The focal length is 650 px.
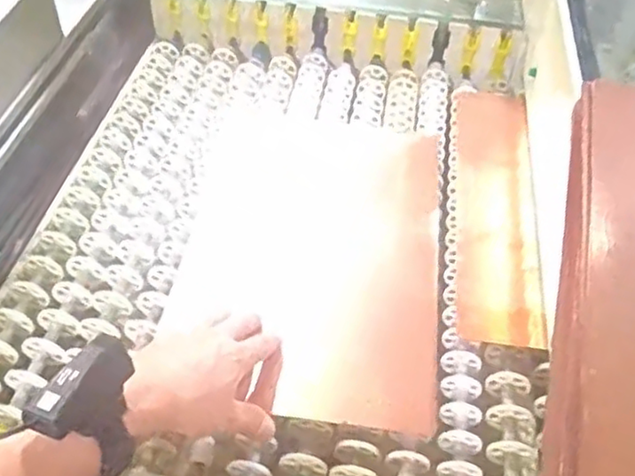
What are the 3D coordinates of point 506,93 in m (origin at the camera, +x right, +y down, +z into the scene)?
(0.266, -0.203, 0.914)

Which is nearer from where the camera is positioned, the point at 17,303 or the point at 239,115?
the point at 17,303

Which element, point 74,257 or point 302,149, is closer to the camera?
point 74,257

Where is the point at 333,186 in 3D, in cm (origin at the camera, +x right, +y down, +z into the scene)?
(1.9, -6.1, 77.8)

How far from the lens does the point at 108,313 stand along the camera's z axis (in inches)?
25.78

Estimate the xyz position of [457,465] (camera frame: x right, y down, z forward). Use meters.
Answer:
(0.121, 0.197, 0.563)

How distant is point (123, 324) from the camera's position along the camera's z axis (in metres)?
0.649

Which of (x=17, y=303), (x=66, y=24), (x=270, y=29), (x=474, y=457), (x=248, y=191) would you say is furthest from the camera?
(x=270, y=29)

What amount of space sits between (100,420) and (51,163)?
50.5 cm

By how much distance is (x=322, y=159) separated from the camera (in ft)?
2.665

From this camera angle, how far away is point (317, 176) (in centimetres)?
79.2

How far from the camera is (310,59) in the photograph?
3.095ft

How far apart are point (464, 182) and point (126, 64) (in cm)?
55.9

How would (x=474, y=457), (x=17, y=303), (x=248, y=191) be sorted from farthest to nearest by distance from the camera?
(x=248, y=191) > (x=17, y=303) > (x=474, y=457)

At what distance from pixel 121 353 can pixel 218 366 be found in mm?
98

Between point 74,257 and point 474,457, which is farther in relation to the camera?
point 74,257

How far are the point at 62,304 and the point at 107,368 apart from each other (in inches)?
10.54

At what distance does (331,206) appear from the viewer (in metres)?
0.755

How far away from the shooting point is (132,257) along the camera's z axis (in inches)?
27.67

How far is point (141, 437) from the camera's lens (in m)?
0.457

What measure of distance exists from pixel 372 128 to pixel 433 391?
383 millimetres

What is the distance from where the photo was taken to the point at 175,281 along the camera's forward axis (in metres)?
0.674

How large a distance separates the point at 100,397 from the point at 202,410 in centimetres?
9.7
